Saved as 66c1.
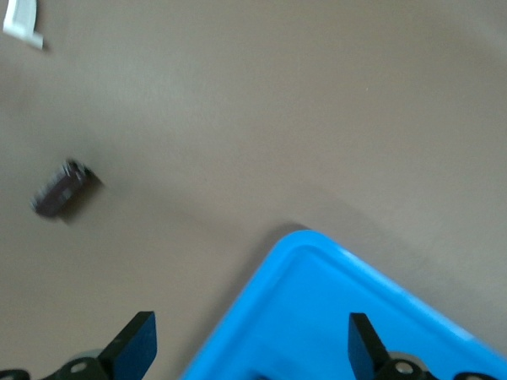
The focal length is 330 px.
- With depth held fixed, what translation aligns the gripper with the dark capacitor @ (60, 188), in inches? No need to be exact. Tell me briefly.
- Roughly 8 inches to the left and 3 inches up.
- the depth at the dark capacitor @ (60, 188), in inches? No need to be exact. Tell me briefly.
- Maybe 13 inches.
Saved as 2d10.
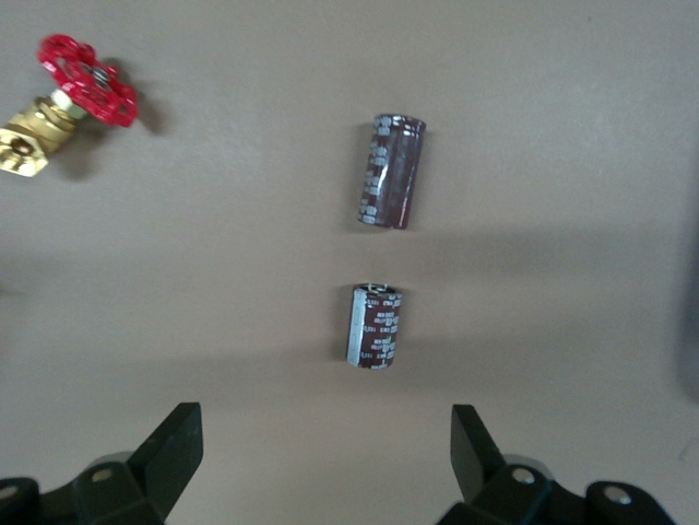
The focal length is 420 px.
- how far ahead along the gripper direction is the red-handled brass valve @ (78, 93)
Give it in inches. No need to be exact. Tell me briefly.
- The red-handled brass valve @ (78, 93): 2 inches.
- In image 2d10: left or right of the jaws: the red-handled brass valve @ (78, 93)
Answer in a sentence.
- Pretty sure it's left.
